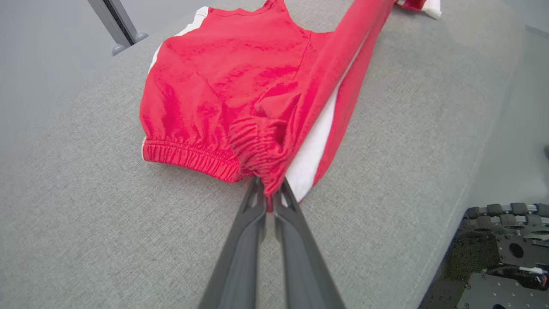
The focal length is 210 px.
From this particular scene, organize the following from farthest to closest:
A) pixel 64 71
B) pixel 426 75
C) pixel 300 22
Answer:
pixel 64 71 → pixel 300 22 → pixel 426 75

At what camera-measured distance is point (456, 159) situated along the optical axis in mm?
200

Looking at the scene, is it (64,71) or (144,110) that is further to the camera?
(64,71)

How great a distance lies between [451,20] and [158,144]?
17.00 inches

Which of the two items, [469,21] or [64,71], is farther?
[64,71]

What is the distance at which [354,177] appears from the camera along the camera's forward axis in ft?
0.624

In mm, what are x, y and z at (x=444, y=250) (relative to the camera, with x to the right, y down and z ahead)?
(135, 69, 164)

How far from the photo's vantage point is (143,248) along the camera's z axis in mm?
162

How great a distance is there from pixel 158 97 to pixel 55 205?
0.137 meters

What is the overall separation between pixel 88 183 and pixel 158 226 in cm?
8.8

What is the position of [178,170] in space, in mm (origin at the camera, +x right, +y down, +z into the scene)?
(-88, 6, 191)

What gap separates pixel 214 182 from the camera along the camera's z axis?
185mm

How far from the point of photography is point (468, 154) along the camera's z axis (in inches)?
7.99

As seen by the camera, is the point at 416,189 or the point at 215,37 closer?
the point at 416,189

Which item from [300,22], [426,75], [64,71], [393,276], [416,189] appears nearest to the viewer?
[393,276]

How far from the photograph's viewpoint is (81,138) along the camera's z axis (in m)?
0.221

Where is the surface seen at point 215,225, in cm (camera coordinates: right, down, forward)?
(-4.8, 4.9, 16.9)

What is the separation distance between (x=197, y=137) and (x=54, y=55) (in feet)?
1.931

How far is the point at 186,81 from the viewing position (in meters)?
0.217

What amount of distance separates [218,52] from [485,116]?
1.024 ft

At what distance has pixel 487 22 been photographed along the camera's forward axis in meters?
0.302

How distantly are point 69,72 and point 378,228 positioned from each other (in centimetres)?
75.4

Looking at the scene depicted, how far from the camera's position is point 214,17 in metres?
0.309
